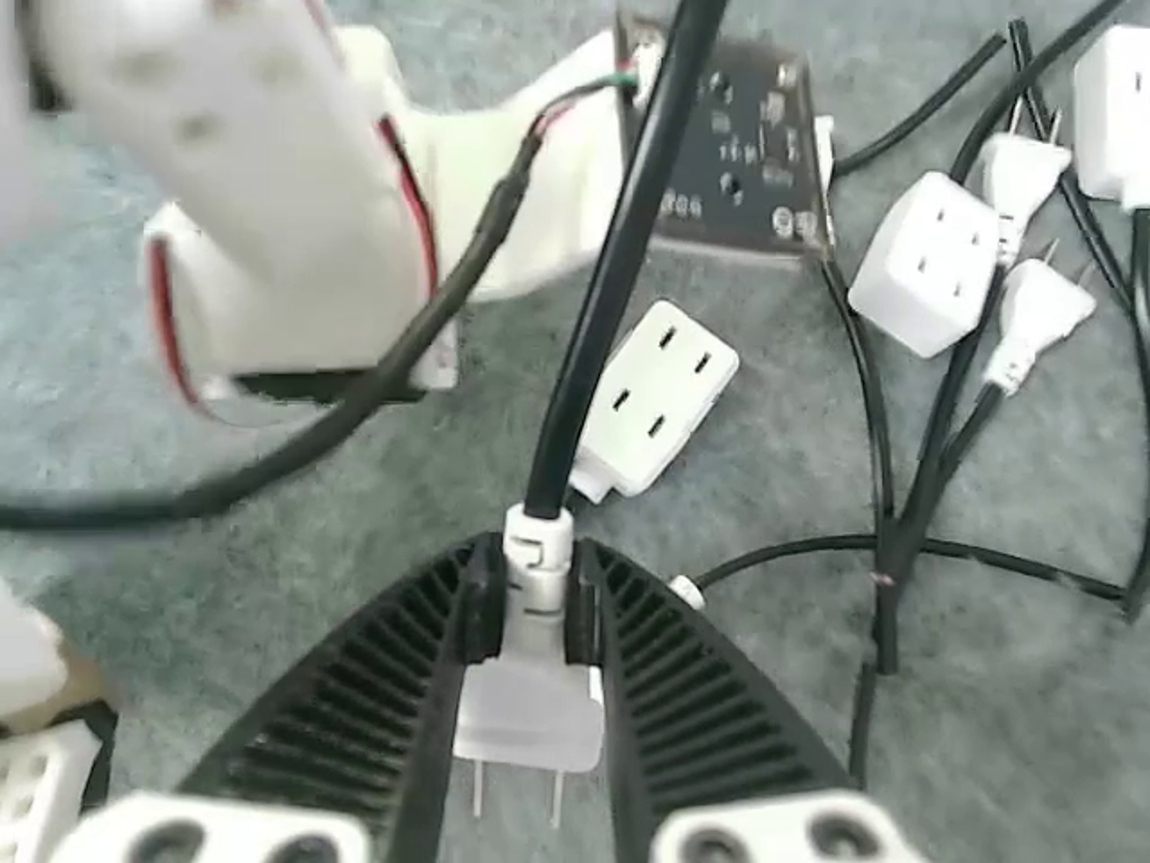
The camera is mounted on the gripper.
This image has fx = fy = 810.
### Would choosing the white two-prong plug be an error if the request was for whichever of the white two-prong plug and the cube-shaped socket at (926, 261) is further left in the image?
no

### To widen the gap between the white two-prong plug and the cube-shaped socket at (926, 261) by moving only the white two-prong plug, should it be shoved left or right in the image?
left

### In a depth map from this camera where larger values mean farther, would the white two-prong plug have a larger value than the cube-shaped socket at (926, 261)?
no

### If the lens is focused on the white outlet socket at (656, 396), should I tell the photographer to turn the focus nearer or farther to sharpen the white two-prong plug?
nearer

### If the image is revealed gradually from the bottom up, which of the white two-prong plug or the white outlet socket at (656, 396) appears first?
the white two-prong plug

